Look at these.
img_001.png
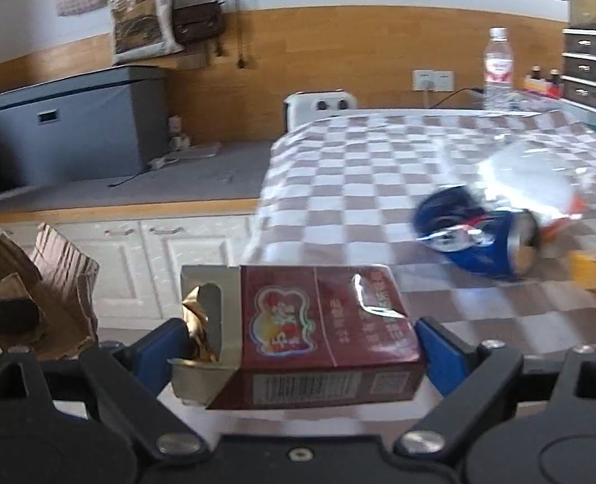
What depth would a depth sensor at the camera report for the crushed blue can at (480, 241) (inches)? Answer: 10.9 in.
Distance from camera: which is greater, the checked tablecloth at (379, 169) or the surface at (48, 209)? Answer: The surface at (48, 209).
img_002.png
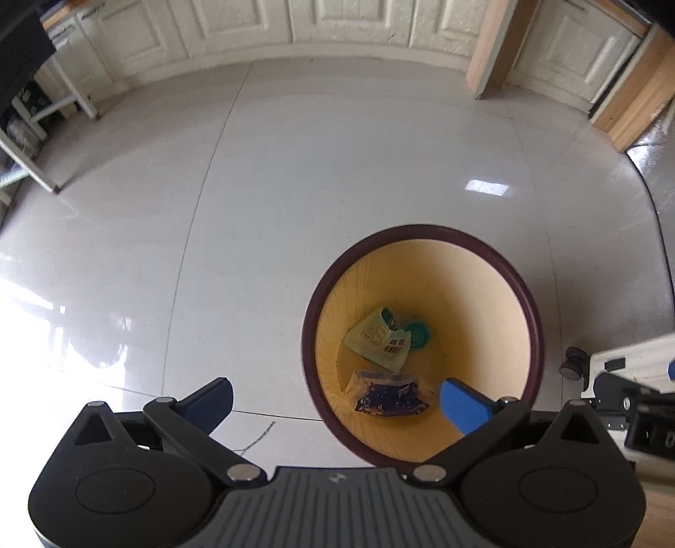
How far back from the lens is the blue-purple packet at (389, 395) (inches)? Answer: 18.4 in.
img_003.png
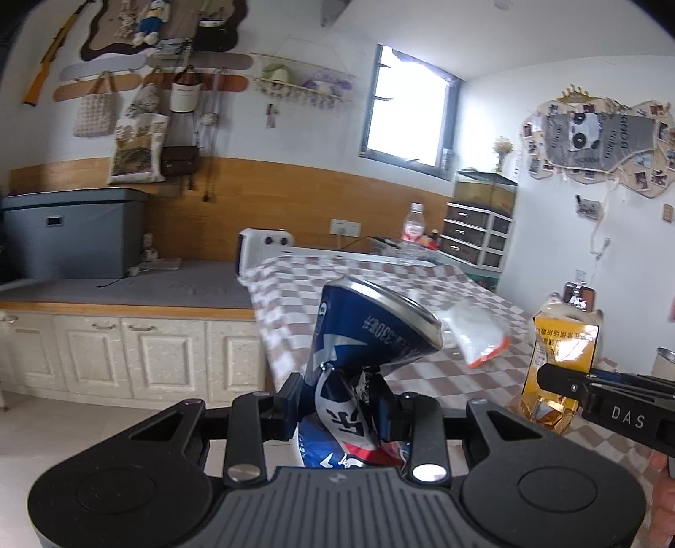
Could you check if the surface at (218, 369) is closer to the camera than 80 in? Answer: Yes.
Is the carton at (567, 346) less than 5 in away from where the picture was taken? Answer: No.
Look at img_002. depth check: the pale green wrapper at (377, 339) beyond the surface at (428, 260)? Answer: Yes.
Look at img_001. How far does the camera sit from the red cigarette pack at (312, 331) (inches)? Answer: 4.6 in.
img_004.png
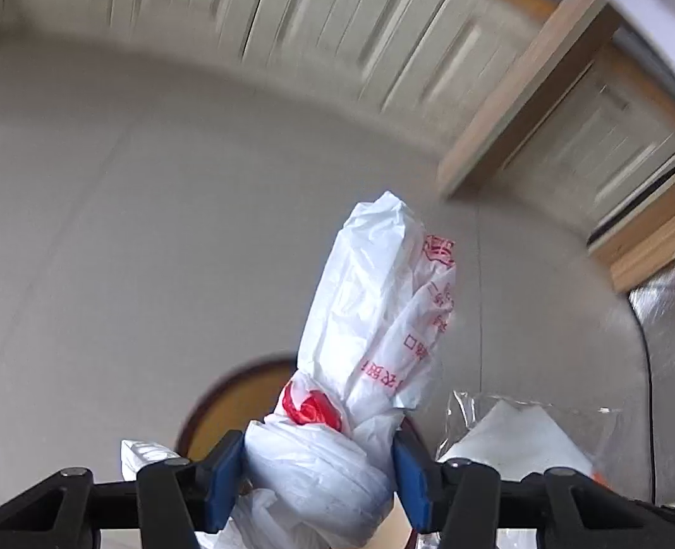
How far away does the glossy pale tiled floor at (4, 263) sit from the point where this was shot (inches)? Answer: 24.3 in.
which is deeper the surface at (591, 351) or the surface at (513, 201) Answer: The surface at (513, 201).
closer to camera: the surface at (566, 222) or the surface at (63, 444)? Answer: The surface at (63, 444).
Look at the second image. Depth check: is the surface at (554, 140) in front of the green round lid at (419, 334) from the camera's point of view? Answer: No.
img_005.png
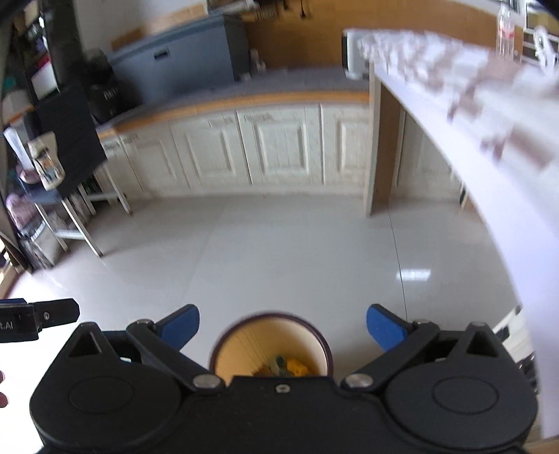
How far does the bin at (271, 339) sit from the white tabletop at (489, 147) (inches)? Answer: 23.2 in.
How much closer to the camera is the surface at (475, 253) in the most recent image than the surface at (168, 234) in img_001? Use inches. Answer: 14.5 in.
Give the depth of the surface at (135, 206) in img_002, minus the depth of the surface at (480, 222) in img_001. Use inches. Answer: 13.3 in.
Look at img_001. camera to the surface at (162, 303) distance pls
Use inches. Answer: 53.5 in.
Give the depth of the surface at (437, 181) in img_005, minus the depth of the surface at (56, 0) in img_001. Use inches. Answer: -12.7 in.
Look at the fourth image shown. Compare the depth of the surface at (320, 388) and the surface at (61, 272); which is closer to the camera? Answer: The surface at (320, 388).
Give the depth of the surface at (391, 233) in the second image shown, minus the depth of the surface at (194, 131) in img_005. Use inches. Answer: -29.1 in.
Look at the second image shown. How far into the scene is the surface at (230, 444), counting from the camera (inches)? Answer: 19.4 in.
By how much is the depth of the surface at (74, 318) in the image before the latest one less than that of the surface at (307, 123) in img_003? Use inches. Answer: 32.2 in.
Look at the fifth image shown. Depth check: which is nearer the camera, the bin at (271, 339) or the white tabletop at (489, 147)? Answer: The white tabletop.
